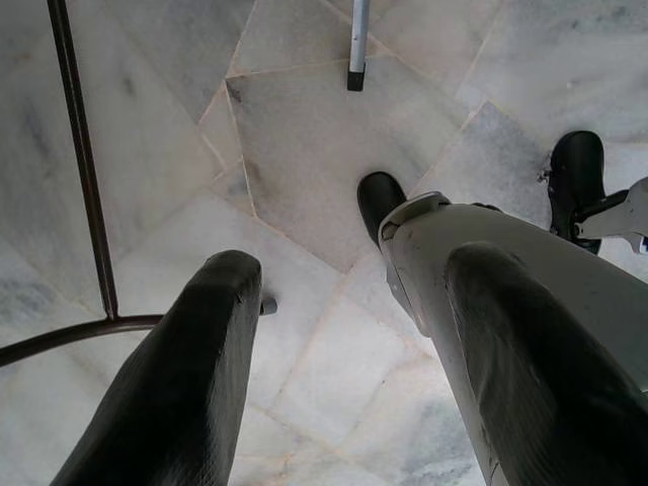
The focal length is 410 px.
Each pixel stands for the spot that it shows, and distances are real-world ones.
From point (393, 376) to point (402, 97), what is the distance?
1.446ft

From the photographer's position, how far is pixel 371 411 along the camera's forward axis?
0.704 m

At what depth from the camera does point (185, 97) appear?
0.607m

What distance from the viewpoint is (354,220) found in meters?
0.636

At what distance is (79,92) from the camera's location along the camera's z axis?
498 mm

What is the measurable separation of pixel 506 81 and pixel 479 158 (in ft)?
0.371

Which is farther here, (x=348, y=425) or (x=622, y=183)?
(x=348, y=425)

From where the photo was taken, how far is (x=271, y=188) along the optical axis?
630 millimetres

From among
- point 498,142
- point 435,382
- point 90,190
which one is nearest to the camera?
point 90,190

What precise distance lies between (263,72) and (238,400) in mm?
593

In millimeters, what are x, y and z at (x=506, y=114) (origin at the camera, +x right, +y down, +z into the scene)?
(259, -190, 597)

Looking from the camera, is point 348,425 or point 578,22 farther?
point 348,425

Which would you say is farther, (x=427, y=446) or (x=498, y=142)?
(x=427, y=446)

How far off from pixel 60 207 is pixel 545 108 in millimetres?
753

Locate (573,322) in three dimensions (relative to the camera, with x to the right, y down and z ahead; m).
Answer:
(0.042, 0.013, 0.070)

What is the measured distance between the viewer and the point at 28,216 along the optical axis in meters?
0.654

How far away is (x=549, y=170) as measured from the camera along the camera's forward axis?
611mm

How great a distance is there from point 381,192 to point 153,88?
371 mm

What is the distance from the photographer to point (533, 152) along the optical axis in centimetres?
60.7

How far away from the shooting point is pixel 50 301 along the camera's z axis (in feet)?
2.242

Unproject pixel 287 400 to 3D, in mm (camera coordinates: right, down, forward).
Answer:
(-71, 265, 704)

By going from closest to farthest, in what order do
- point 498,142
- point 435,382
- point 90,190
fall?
point 90,190 < point 498,142 < point 435,382

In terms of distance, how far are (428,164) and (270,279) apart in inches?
11.89
